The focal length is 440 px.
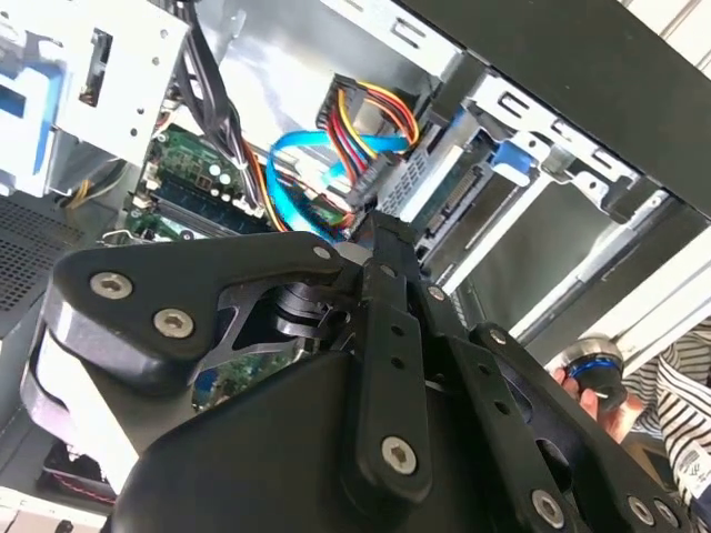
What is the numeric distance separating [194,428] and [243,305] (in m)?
0.038

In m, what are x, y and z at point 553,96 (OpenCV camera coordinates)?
(0.071, -0.059, 0.154)

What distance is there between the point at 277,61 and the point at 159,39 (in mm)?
169

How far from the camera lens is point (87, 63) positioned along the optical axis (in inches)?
6.18

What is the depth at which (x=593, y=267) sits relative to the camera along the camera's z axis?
7.96 inches

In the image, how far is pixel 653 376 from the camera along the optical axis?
2.416 ft

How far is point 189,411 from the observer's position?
70 mm

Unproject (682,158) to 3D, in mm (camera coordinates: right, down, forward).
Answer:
(126, -41, 167)

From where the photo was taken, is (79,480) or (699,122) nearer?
(699,122)

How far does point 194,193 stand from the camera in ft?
1.105

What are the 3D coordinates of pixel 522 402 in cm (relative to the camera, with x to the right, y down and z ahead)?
(4.0, 3.3, 10.5)

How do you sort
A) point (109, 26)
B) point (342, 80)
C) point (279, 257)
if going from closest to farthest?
point (279, 257) < point (109, 26) < point (342, 80)

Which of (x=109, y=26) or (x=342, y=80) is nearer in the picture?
(x=109, y=26)

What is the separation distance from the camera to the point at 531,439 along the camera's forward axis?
79 millimetres

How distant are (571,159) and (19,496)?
0.409 meters

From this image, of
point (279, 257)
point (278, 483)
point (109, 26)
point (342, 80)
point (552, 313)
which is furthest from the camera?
point (552, 313)

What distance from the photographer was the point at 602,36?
14.4 cm

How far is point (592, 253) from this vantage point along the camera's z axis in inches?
7.89

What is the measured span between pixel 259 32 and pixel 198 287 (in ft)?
0.894

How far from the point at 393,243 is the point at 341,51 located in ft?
0.703

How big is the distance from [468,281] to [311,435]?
0.276 m

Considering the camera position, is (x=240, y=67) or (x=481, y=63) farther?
(x=240, y=67)

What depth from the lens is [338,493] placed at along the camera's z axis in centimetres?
6.1
